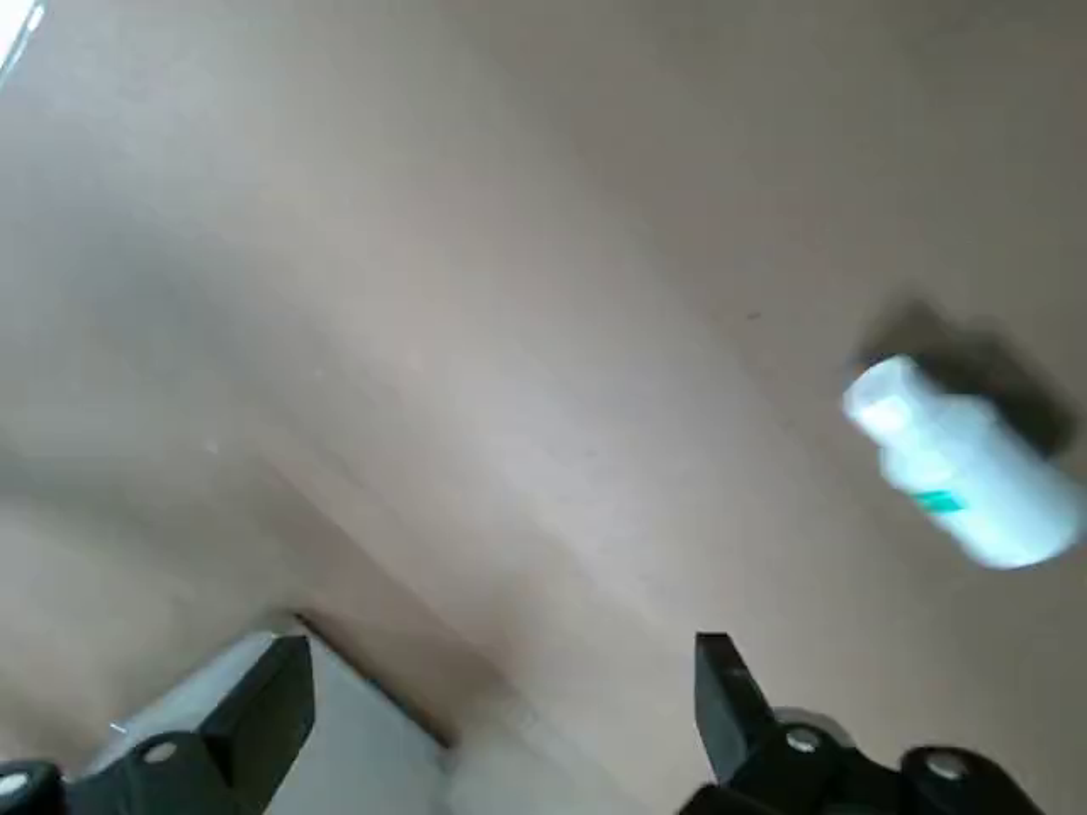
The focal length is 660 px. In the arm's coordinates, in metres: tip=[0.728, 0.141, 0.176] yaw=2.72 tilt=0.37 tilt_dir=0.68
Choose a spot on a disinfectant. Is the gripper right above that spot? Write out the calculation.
Disinfectant: pixel (958, 467)
Where the gripper would land: (591, 372)
Offset right in the picture ≈ 0.150 m
Offset up in the picture ≈ -0.016 m
Picture right, in the arm's axes = (cos(yaw), sin(yaw)) = (cos(2.72), sin(2.72)) = (-0.912, 0.409)
Picture up, in the arm's axes = (-sin(yaw), cos(yaw)) = (-0.409, -0.912)
Move = offset right × picture right + offset up × picture up = 0.150 × (-0.912, 0.409) + (-0.016) × (-0.409, -0.912) = (-0.130, 0.076) m
New position = tip + move = (0.728, 0.141) + (-0.130, 0.076) = (0.598, 0.217) m
Distance to move = √((-0.130)² + 0.076²) = 0.151 m
Lined up (within 0.02 m)? 0.151 ≥ 0.02, so no
